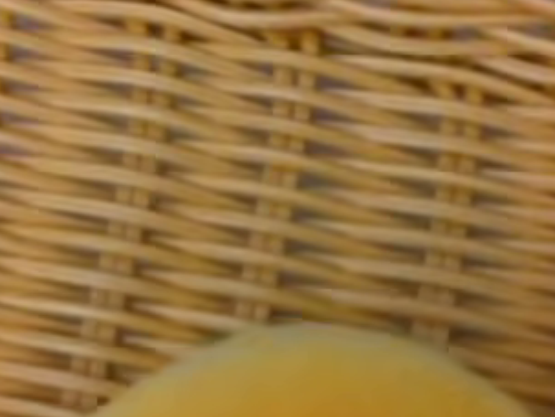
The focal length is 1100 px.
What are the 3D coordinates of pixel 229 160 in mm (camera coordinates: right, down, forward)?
(-7, -7, 165)

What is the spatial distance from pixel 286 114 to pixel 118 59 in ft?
0.087

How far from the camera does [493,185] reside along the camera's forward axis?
163 millimetres

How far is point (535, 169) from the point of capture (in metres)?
0.164

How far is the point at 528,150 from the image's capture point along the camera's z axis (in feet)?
0.536

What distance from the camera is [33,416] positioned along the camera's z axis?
0.516 ft

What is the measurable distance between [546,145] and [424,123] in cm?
1.8

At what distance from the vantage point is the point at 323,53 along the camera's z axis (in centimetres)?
16.6

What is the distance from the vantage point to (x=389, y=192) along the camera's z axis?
0.164 m

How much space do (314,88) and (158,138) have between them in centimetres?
2.4

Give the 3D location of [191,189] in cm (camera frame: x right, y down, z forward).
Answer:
(-1.3, -0.3, 16.4)

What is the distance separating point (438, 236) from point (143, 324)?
0.045 metres

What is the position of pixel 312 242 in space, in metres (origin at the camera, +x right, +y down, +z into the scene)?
(0.005, 0.005, 0.163)

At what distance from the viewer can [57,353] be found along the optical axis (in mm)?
160

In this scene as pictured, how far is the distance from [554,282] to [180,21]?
6.7 centimetres

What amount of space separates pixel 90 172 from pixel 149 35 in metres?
0.023

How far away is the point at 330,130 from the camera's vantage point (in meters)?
0.164

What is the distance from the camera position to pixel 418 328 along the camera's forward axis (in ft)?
0.527
